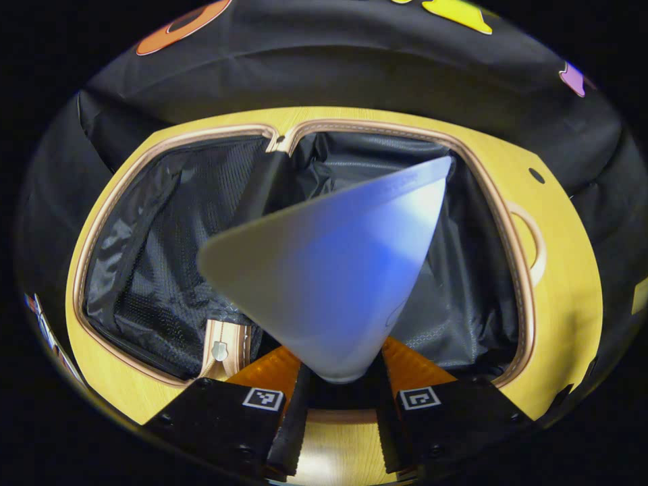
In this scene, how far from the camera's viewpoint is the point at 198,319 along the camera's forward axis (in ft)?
0.490

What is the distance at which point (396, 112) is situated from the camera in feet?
1.200

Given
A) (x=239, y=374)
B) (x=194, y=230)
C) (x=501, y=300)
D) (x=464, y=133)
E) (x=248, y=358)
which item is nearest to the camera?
(x=239, y=374)

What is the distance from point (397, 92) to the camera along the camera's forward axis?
0.314m

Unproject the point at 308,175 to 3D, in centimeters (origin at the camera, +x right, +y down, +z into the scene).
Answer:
(-1.9, -8.5, 23.1)

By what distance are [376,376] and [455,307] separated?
0.439 ft

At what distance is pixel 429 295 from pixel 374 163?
184mm

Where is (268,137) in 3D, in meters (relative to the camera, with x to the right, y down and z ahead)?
(-0.067, -0.139, 0.219)

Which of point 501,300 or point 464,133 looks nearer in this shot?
point 501,300

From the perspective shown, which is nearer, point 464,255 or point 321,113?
point 464,255

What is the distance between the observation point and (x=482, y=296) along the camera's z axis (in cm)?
16.0

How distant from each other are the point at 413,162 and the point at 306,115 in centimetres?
25.8

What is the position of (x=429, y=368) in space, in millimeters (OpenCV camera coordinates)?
(50, 71, 80)

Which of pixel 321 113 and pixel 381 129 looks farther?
pixel 321 113

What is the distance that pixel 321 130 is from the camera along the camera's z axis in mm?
215

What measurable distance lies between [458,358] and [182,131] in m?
0.676

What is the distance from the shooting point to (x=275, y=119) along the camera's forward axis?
1.162 feet

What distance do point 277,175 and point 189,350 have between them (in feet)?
0.611

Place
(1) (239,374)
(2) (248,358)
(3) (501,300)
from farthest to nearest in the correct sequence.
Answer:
(3) (501,300) → (2) (248,358) → (1) (239,374)

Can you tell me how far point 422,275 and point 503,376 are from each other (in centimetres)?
13.8

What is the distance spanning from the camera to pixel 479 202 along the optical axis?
18.2 cm

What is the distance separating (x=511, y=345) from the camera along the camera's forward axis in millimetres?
111

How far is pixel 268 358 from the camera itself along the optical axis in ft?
0.336
